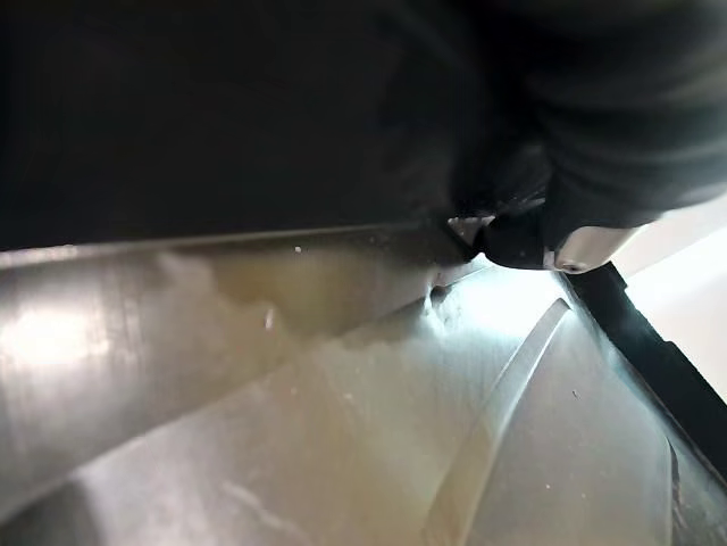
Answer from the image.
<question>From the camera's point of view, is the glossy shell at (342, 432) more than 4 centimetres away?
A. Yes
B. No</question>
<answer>A.</answer>
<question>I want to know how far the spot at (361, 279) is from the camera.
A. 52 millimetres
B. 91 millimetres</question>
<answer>B.</answer>
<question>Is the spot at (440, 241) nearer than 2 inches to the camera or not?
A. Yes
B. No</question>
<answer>B.</answer>
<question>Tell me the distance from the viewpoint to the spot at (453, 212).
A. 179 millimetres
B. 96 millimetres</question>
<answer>B.</answer>
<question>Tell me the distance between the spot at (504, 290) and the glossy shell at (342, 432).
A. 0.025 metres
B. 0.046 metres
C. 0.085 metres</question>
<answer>C.</answer>
